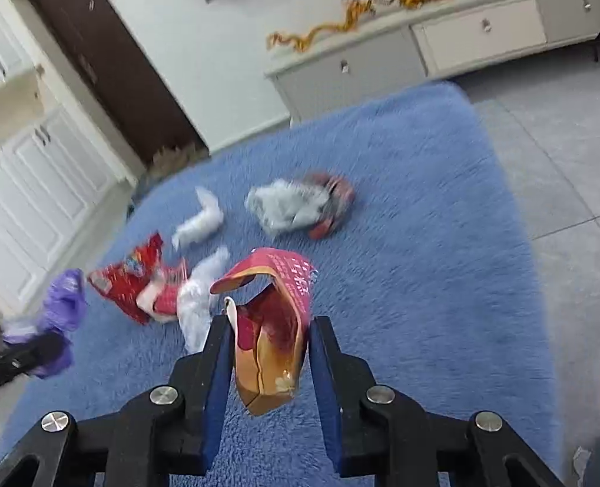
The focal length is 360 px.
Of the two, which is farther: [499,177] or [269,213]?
[269,213]

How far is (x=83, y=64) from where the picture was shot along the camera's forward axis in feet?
7.424

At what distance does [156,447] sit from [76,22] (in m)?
3.091

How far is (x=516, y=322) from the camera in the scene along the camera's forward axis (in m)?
0.187

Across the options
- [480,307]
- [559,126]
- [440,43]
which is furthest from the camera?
[440,43]

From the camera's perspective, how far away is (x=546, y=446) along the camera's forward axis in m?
0.127

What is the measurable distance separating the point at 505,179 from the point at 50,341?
14.59 inches

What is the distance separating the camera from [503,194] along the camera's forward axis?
0.262m

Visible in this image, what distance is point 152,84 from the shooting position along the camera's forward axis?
7.706 feet

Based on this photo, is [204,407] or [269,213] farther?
[269,213]

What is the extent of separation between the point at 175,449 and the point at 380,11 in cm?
170.3

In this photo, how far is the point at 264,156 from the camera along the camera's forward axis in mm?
531

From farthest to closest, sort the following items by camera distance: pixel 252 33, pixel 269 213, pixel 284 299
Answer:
pixel 252 33 > pixel 269 213 > pixel 284 299

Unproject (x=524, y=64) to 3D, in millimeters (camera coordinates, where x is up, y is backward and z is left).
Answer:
(853, -1357, -1113)

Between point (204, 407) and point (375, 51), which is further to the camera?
point (375, 51)

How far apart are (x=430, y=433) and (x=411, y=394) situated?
0.133 m

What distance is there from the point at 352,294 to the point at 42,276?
7.980 feet

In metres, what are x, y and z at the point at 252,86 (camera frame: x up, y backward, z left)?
(0.813, -1.737, 0.236)

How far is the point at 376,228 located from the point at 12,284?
7.685ft

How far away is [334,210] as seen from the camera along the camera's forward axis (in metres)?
0.326

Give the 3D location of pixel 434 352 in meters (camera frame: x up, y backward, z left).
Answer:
(-0.065, -0.201, -0.082)

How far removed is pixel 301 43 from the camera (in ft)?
4.693

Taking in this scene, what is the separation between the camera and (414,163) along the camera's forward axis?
13.69 inches
